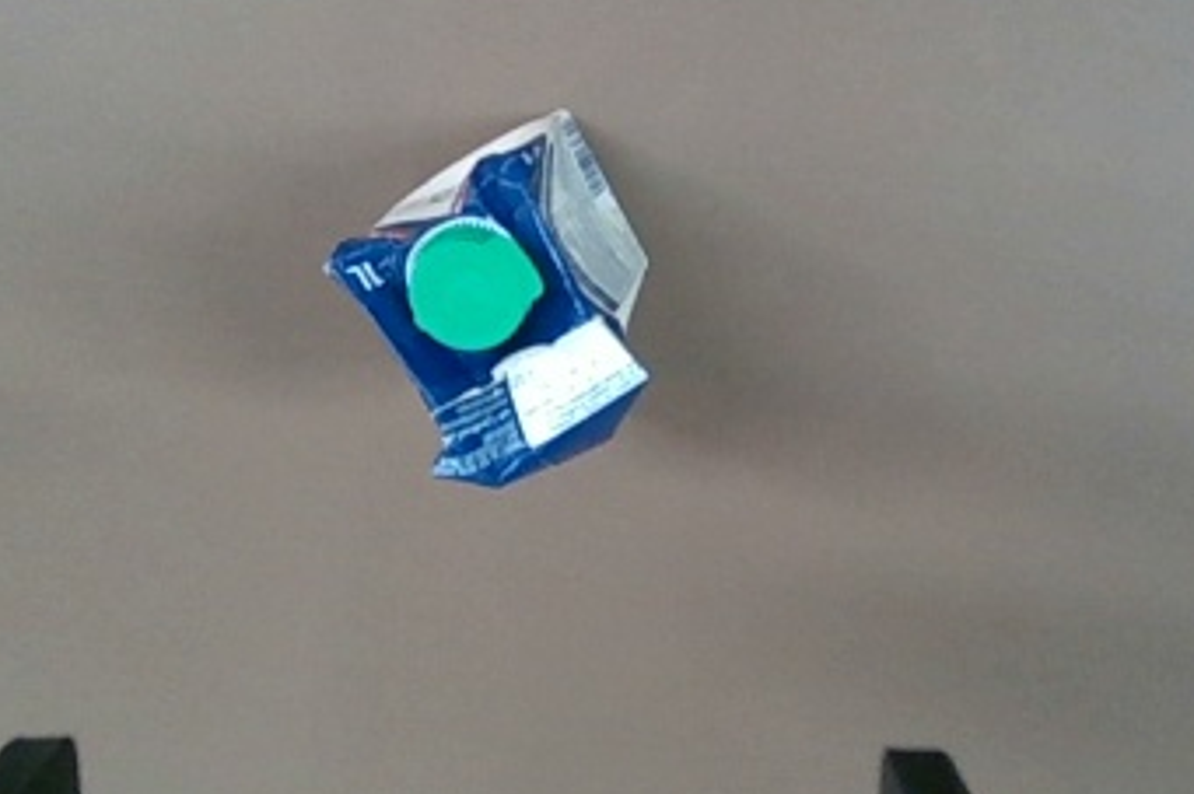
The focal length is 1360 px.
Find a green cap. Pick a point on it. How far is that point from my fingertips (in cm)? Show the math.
Where the fingertips would meet: at (493, 781), depth ≈ 16.4 cm
Green cap: at (470, 274), depth ≈ 34.3 cm
Ahead = object depth − fingertip depth = 34.3 − 16.4 = 17.9 cm
Right of the fingertips ≈ -1.7 cm
Down from the fingertips ≈ -6.3 cm
Distance = √(ahead² + right² + down²) = √(17.9² + (-1.7)² + (-6.3)²) = 19.1 cm
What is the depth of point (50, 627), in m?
0.58
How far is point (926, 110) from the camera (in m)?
0.53
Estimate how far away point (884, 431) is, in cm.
54.9
